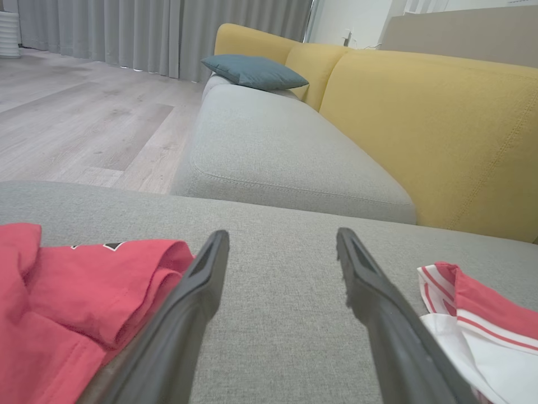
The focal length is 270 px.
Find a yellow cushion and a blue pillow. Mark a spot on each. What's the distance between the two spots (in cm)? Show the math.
Yellow cushion: at (483, 131), depth: about 56.5 cm
Blue pillow: at (254, 72), depth: about 147.8 cm
Gap across the image: about 82.5 cm
Depth gap = 147.8 - 56.5 = 91.3 cm
Total distance = sqrt(gap across the image^2 + depth gap^2) = sqrt(82.5^2 + 91.3^2) = 123.1 cm
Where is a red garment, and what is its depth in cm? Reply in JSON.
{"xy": [35, 310], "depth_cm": 15.5}
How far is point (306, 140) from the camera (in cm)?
73.7
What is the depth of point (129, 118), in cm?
165.9
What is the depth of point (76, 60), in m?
2.843
